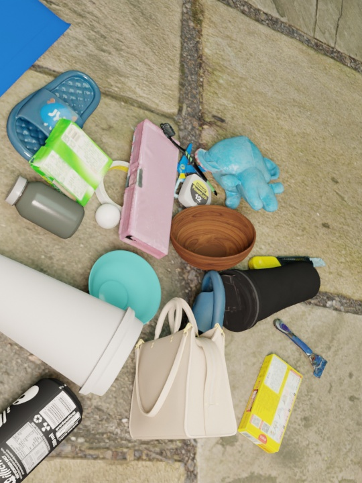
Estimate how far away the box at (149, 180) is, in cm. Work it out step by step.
Edge pixels: (156, 125), (142, 250)
Physical span parallel to the image plane ~ 21.1 cm
Span in pixels = sqrt((156 - 142)**2 + (250 - 125)**2) = 126 px
Focal length ~ 620 px
Depth = focal length * physical span / span in pixels = 620 * 21.1 / 126 = 103.8 cm
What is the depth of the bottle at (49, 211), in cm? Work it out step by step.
Edge pixels: (12, 186), (78, 227)
Physical span parallel to the image plane ~ 11.6 cm
Span in pixels = sqrt((78 - 12)**2 + (227 - 186)**2) = 78 px
Depth = focal length * physical span / span in pixels = 620 * 11.6 / 78 = 92.2 cm
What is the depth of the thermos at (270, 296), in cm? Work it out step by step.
Edge pixels: (225, 300), (319, 291)
Physical span parallel to the image plane ~ 16.8 cm
Span in pixels = sqrt((319 - 225)**2 + (300 - 291)**2) = 94 px
Depth = focal length * physical span / span in pixels = 620 * 16.8 / 94 = 110.8 cm
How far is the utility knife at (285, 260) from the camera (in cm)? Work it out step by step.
Edge pixels: (247, 262), (325, 262)
Physical span parallel to the image plane ~ 15.1 cm
Span in pixels = 325 - 247 = 78 px
Depth = focal length * physical span / span in pixels = 620 * 15.1 / 78 = 120.0 cm
